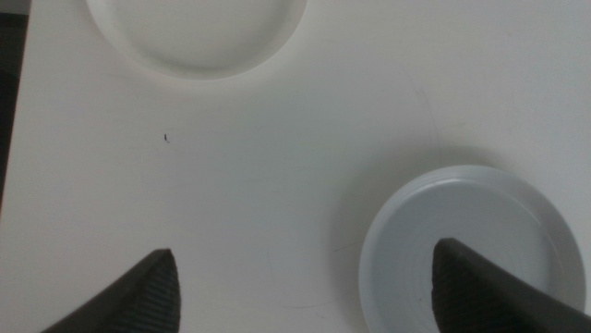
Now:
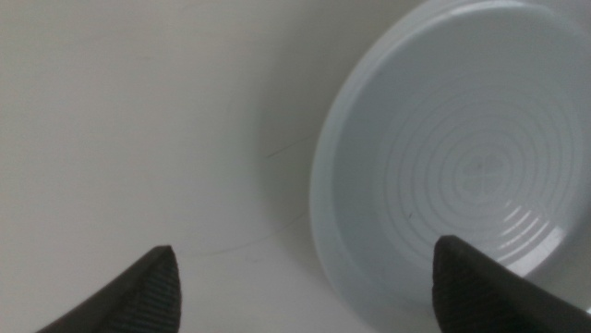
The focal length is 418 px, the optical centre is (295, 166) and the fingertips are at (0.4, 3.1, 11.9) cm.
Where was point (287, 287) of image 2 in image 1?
out of view
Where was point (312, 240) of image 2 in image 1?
[359, 307]
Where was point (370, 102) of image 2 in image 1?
[393, 226]
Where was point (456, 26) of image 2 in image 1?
[440, 190]
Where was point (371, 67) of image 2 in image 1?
[393, 207]
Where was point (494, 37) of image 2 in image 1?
[461, 195]
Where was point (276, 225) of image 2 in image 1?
[337, 294]
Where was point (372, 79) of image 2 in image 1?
[393, 213]
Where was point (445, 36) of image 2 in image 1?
[433, 194]
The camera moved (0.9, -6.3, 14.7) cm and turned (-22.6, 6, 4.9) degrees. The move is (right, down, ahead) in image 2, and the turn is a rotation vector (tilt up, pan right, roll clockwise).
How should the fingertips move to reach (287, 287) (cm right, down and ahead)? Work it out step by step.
Same point in image 1: out of view, so can't triangulate
Depth: about 20.6 cm
Right of the camera = (x - centre x) * depth / focal length = (287 - 295) * 20.6 / 418 = -0.4 cm
Down from the camera = (y - centre y) * depth / focal length = (287 - 166) * 20.6 / 418 = 6.0 cm
From the fingertips = (right, down, depth) - fingertips = (-0.4, 6.0, 20.6) - (0.4, 3.1, 11.9) = (-0.8, 2.9, 8.7) cm
Between the fingers? no
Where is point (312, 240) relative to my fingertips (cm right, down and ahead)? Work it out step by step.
Same point in image 1: (359, 307)
Lens distortion: small
Without the rotation = (359, 307) rotated by (22.6, -6, -4.9) degrees = (316, 133)
Parallax in y = 133 - 240 = -107 px
Pixels from centre = 133 - 166 = -33 px
Depth = (focal length * move down - pixels from centre * move ahead) / parallax = (418 * (-6.3) - (-33) * 14.7) / (-107) = (-2633.4 - (-485.1)) / (-107) = -2148.3 / (-107) = 20.1 cm
Right of the camera = (x - centre x) * depth / focal length = (312 - 295) * 20.1 / 418 = 0.8 cm
Down from the camera = (y - centre y) * depth / focal length = (240 - 166) * 20.1 / 418 = 3.6 cm
From the fingertips = (right, down, depth) - fingertips = (0.8, 3.6, 20.1) - (0.4, 3.1, 11.9) = (0.4, 0.5, 8.2) cm
Between the fingers? no
